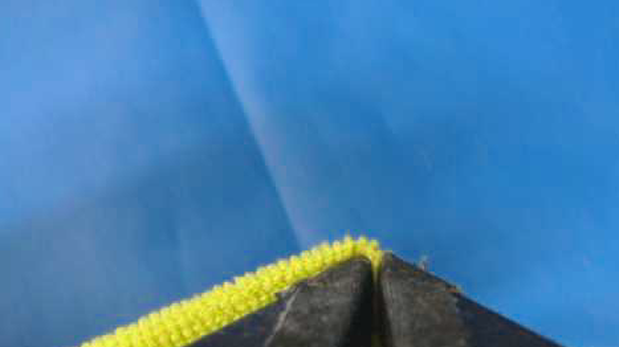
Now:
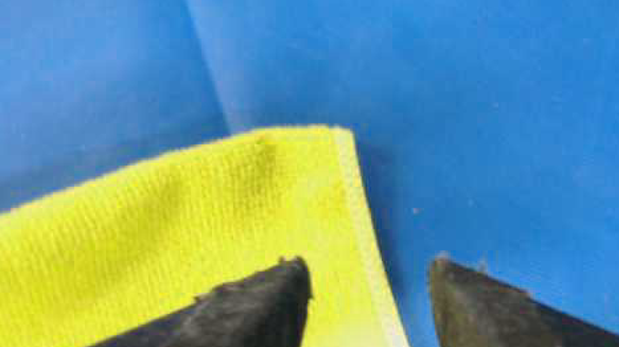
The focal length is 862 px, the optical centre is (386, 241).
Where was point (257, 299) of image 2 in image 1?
on the gripper
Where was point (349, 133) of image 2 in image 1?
moved
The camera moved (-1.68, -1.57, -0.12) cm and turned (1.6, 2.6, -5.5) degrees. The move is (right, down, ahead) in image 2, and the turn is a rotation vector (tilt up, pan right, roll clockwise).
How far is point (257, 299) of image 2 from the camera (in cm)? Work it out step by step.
Same point in image 1: it moves with the camera, so can't triangulate
Depth by eye ≈ 12.1 cm
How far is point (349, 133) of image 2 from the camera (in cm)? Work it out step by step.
Same point in image 1: it moved, so can't triangulate
Depth by eye ≈ 27.4 cm
